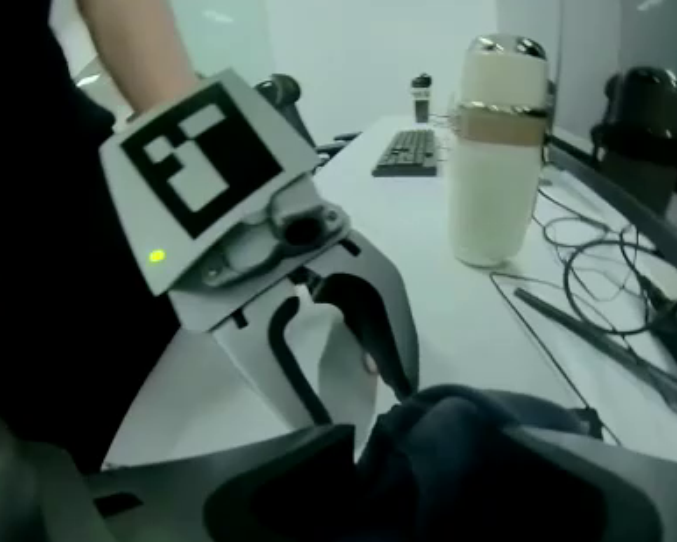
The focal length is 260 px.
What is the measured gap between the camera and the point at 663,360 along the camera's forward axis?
104 mm

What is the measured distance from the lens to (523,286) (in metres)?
0.214

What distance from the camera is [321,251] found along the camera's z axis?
156mm

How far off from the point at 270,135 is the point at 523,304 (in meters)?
0.230

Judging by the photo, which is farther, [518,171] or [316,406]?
[518,171]

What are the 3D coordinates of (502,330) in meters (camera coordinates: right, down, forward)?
(0.132, 0.048, 0.183)

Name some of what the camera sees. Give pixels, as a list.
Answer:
- dark cloth (442, 442)

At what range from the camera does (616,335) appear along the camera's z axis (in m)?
0.129

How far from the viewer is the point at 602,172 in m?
0.139

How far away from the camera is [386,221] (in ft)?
1.194

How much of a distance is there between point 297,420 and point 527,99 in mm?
270

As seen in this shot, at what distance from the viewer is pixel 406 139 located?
0.683 m

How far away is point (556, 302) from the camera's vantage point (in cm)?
18.7

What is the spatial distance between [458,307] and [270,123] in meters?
0.195

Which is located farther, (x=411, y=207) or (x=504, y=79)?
(x=411, y=207)

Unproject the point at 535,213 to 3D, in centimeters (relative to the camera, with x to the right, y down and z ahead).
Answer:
(28.9, -9.7, 32.1)

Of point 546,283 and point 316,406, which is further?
point 546,283

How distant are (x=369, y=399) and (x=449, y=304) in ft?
0.366
